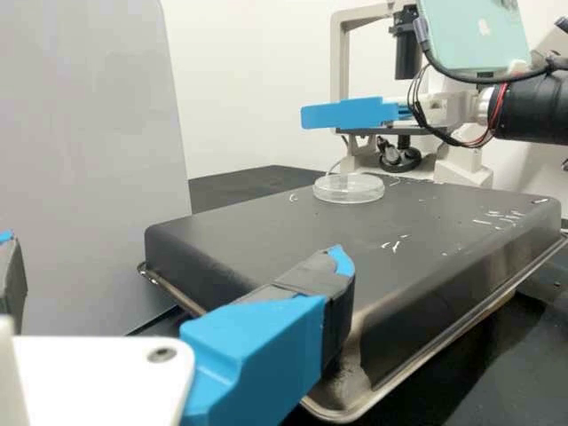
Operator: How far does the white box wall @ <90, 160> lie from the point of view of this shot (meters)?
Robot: 0.341 meters.
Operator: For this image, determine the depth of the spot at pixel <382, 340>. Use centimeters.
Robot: 22.6 centimeters.
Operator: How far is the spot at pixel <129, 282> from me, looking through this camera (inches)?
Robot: 15.4 inches.
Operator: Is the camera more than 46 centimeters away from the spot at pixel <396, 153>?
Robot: Yes.
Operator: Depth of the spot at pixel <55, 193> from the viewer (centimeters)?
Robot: 32.5 centimeters.
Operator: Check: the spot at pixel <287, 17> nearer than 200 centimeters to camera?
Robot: Yes.
